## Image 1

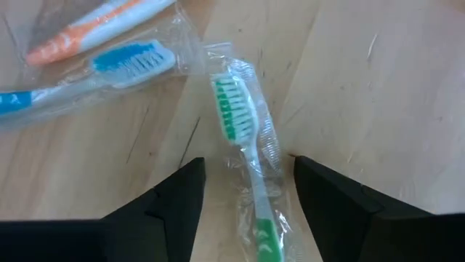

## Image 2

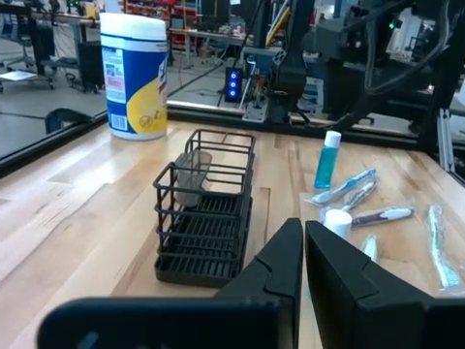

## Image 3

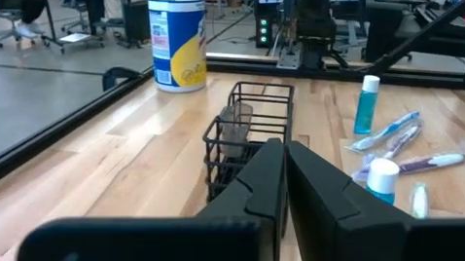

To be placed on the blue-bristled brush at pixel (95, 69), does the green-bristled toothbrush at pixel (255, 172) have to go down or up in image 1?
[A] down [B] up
B
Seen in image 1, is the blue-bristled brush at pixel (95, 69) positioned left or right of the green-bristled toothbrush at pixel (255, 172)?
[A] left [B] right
A
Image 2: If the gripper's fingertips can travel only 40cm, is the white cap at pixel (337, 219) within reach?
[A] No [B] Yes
B
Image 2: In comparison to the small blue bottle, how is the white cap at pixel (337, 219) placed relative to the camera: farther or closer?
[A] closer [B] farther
A
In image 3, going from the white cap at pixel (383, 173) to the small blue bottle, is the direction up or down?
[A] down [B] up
B
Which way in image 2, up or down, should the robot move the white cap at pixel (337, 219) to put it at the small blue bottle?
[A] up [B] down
A
